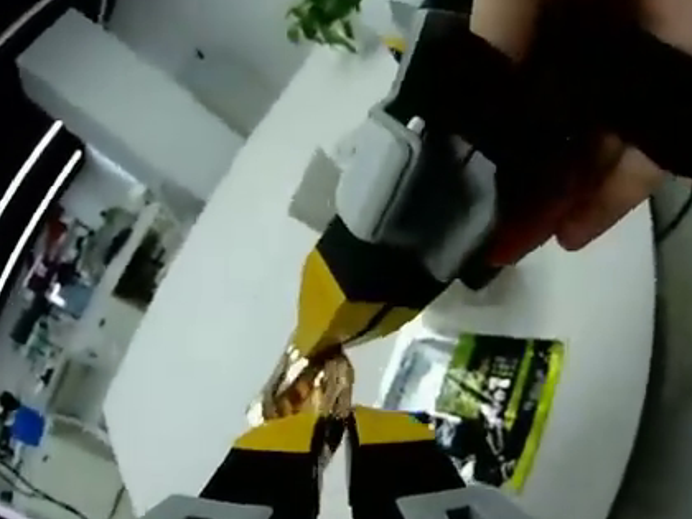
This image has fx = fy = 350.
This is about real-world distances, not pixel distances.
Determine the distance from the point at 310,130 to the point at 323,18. ~0.359 m
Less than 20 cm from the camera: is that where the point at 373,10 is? Yes
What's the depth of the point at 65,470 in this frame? ~1.457 m
